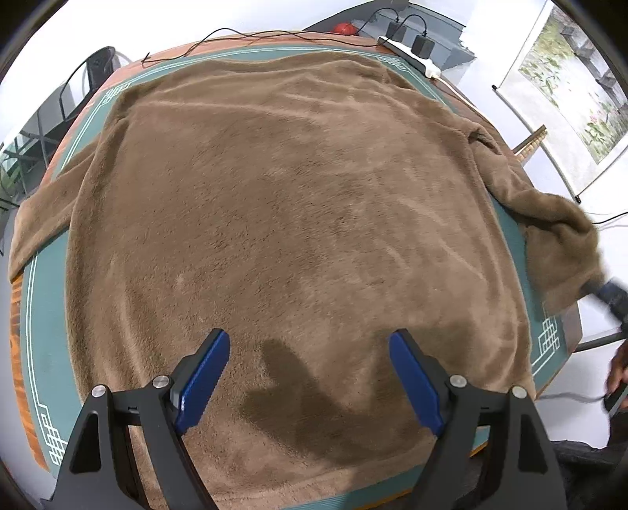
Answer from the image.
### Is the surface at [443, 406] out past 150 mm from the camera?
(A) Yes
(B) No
B

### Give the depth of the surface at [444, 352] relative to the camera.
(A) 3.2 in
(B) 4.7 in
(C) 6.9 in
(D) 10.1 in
C

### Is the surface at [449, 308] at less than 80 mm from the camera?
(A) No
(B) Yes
A

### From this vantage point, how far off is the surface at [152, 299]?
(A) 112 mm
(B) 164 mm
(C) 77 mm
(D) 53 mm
B

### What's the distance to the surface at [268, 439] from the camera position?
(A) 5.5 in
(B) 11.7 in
A

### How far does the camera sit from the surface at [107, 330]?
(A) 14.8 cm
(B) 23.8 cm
A

